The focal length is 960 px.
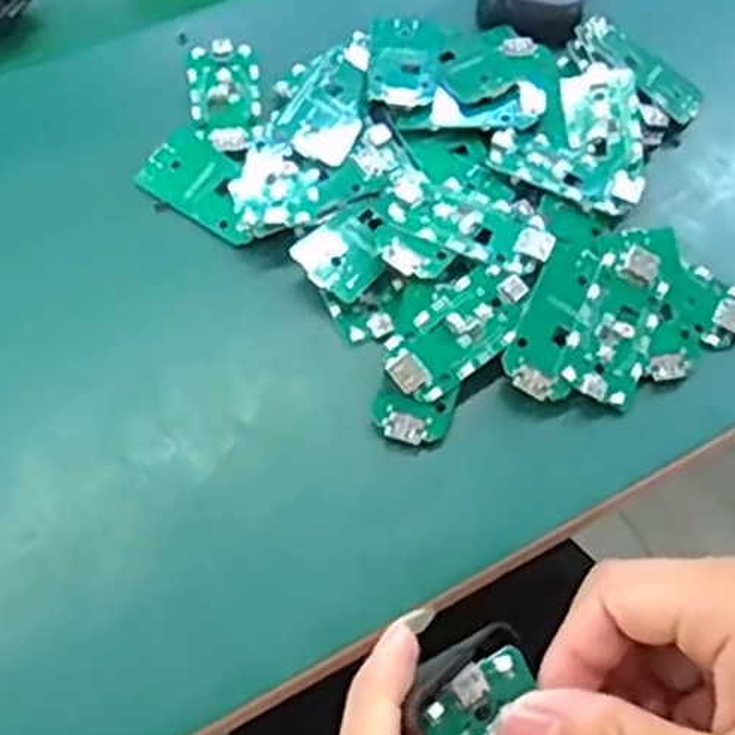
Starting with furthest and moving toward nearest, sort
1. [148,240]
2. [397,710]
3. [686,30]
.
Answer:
[686,30] → [148,240] → [397,710]

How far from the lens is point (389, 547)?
35.3 cm

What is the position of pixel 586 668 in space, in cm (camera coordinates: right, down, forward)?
(5.7, 7.8, 24.5)

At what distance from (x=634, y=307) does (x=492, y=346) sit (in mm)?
61

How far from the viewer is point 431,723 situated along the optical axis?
23.9 cm

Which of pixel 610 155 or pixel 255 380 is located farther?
pixel 610 155

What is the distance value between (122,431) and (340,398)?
0.08 meters

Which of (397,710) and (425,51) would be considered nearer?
(397,710)

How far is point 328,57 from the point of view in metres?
0.43

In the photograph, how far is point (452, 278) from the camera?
375 mm

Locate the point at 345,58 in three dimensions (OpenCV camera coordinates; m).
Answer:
(-0.010, -0.138, 0.425)

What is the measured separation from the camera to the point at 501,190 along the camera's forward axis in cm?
39.2

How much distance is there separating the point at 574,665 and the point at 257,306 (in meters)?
0.20

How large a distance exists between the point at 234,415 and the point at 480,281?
0.355 ft

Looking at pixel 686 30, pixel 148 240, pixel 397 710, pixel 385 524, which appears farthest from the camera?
pixel 686 30

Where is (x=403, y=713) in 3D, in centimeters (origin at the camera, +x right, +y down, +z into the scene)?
(0.9, 8.5, 23.7)

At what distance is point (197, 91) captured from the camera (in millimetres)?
433

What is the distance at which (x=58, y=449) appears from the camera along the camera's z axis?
1.169 ft

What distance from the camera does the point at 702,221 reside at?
0.40 m

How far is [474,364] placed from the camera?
36.3cm

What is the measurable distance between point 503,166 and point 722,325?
112 millimetres

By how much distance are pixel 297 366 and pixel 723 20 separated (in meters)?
0.31

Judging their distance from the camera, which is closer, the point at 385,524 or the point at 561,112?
the point at 385,524
